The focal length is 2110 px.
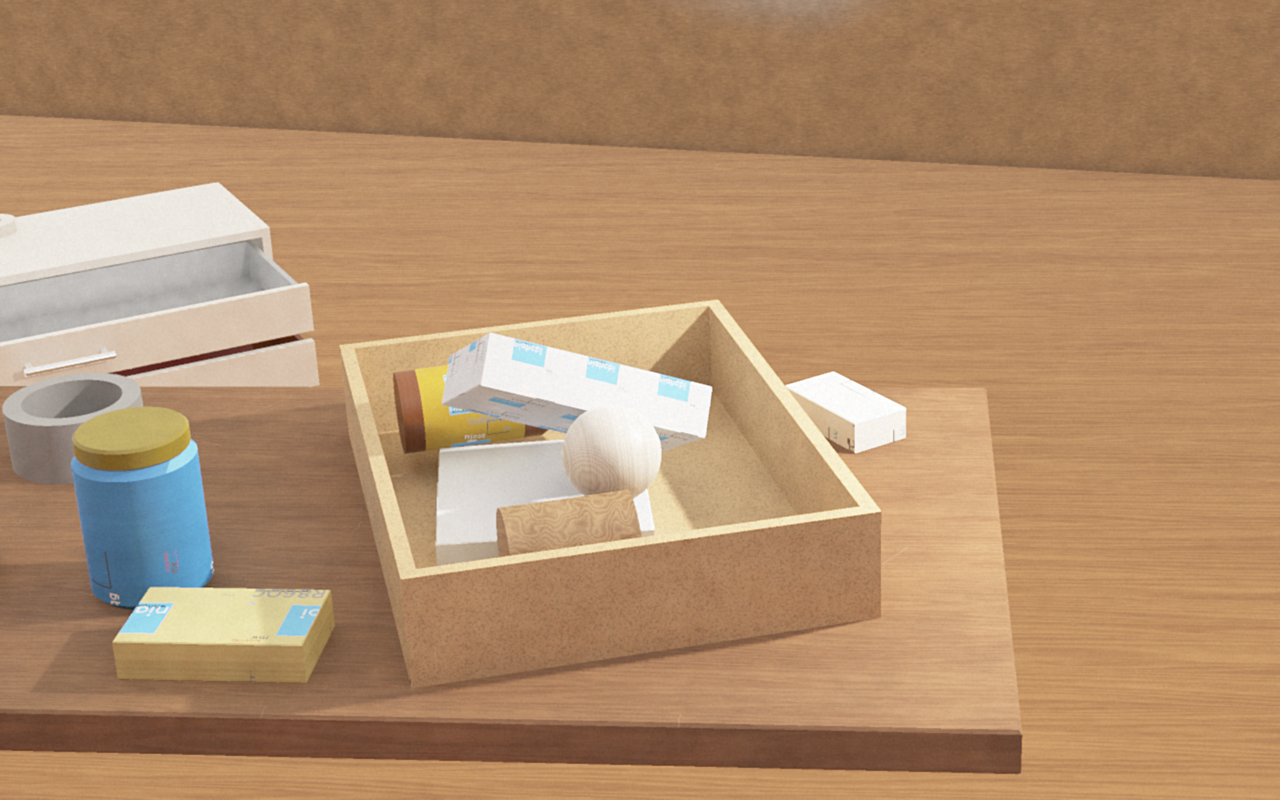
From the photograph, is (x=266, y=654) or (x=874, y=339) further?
(x=874, y=339)

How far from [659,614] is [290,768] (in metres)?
1.497

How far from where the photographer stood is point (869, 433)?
5.155ft

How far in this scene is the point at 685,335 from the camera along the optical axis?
65.58 inches

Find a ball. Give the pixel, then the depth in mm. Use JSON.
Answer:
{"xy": [611, 451], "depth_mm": 1382}

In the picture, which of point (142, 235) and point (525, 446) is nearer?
point (525, 446)

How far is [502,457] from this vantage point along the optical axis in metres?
1.536

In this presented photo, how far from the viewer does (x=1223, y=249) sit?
4.346 meters

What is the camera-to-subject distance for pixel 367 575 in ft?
4.673

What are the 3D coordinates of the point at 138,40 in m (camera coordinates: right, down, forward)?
(-1.323, -0.949, 5.562)

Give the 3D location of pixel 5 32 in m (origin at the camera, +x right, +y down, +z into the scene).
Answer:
(-1.711, -0.991, 5.685)

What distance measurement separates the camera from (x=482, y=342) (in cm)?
141.8

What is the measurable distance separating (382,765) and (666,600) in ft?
4.814

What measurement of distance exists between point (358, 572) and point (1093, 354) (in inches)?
103.78

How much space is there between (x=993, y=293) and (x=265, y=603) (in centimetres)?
300.1

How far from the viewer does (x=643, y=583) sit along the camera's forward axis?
129.3cm

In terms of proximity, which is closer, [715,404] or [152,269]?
[715,404]

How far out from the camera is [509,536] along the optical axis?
133.9 cm
